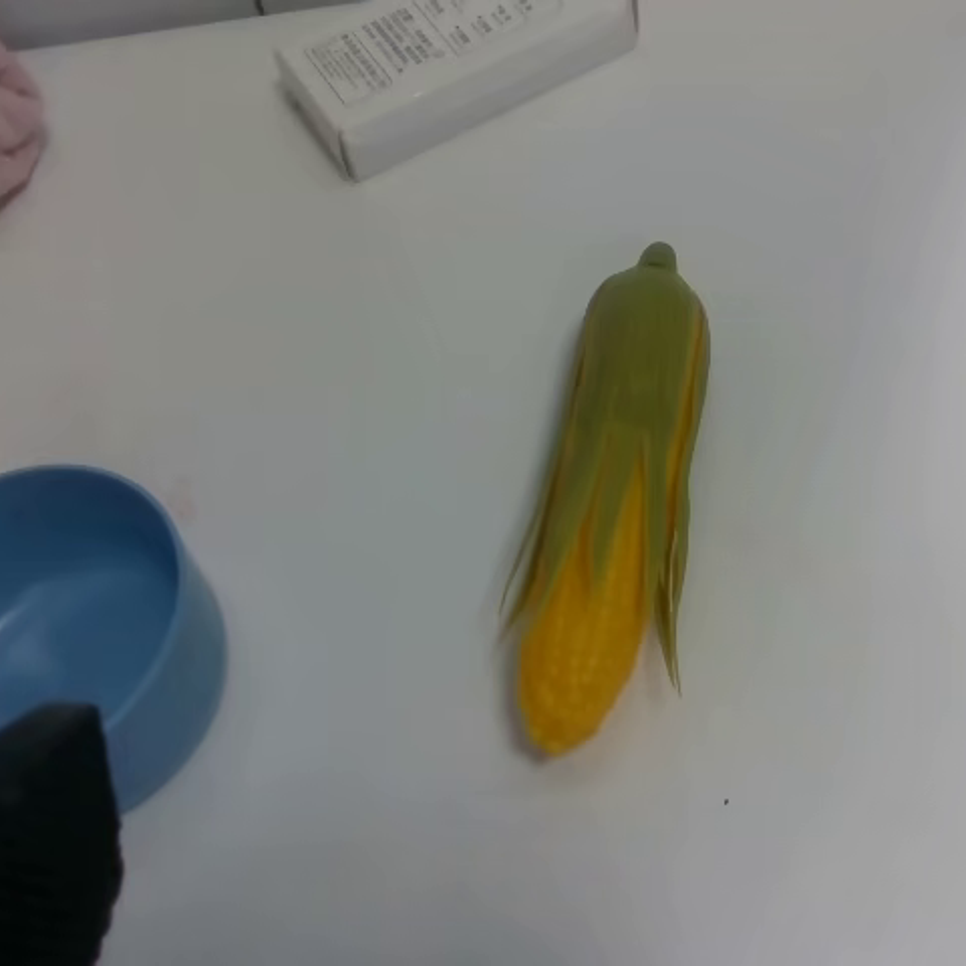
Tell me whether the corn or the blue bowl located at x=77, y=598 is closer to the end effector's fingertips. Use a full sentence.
The hand is nearer to either the corn or the blue bowl, and that one is the corn.
